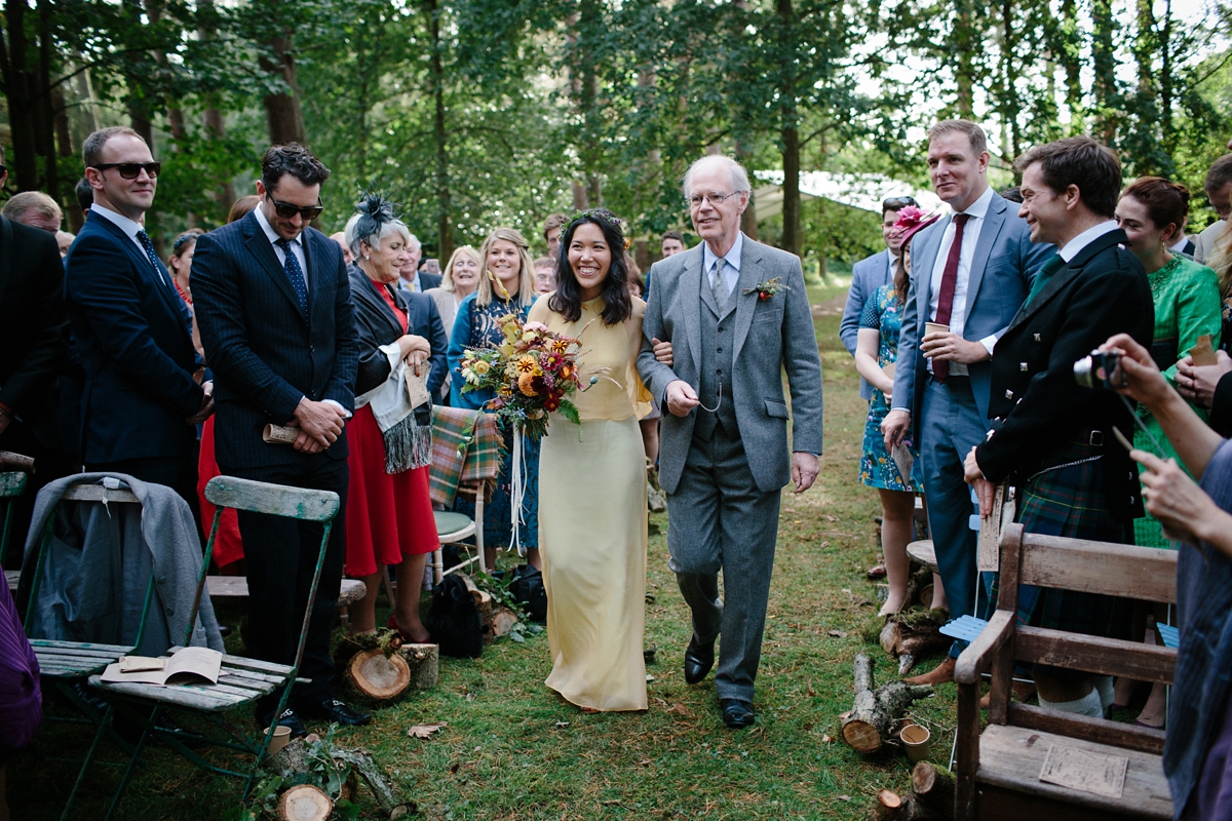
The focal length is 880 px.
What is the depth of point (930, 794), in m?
3.051
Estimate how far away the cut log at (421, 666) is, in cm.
454.7
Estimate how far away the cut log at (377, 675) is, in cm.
437.9
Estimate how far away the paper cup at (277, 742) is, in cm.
359.4
